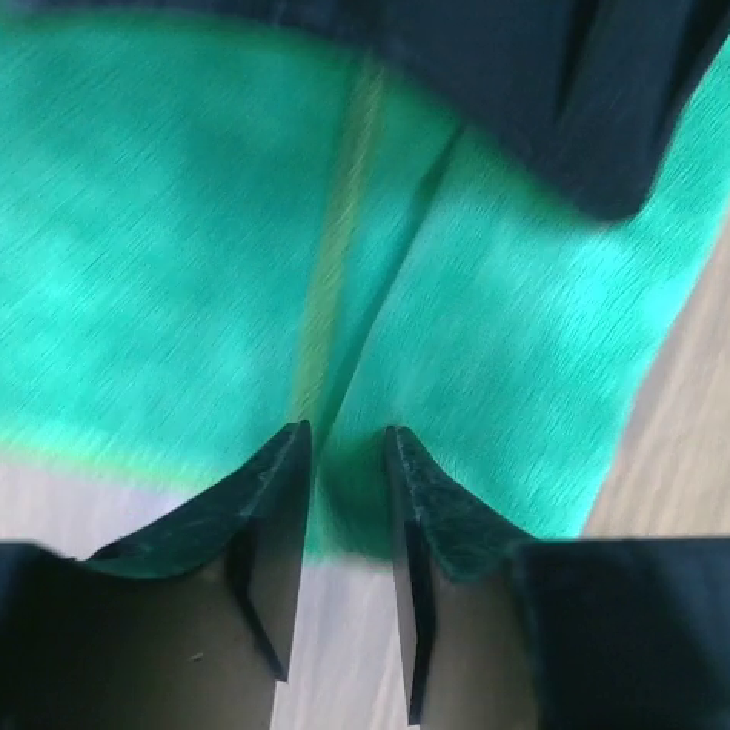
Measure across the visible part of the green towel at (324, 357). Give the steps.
True size ~ 13.0 cm
Endpoints: (317, 547), (336, 48)
Apparent size = sqrt((336 - 317)**2 + (547 - 48)**2) = 499 px
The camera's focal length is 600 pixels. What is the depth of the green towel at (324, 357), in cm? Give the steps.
Distance from the camera = focal length * true size / apparent size = 600 * 13.0 / 499 = 15.6 cm
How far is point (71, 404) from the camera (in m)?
0.166
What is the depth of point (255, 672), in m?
0.085
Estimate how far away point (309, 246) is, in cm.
15.5
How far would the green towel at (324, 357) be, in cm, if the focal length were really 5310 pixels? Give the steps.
Distance from the camera = focal length * true size / apparent size = 5310 * 13.0 / 499 = 138.3 cm
